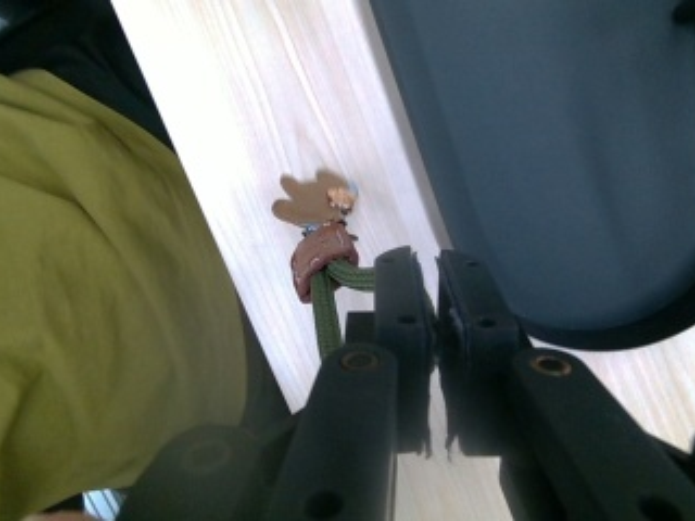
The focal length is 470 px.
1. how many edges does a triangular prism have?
A triangular prism has nine edges.
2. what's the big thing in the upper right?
It's a dark blue-grey tray-like object with a rounded corner.
3. Tell me which of point x=148, y=168 and the point at pixel x=316, y=198 sits nearer to the lens.
The point at pixel x=316, y=198.
4. Please tell me whether point x=294, y=483 or point x=522, y=150 is farther from the camera.
Point x=522, y=150.
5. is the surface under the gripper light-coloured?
Yes, pale wood.
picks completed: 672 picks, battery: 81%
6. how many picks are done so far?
672 picks
7. Need to know if point x=567, y=398 is further from the camera than point x=615, y=174. Yes or no?
No.
8. Please tell me whether point x=222, y=55 or point x=24, y=155 is farther from the camera.
Point x=24, y=155.
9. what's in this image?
A wrist-camera view of a black gripper over a pale wood surface, with a green cord with a brown end piece, a dark tray-like object and someone in olive-yellow clothing nearby.
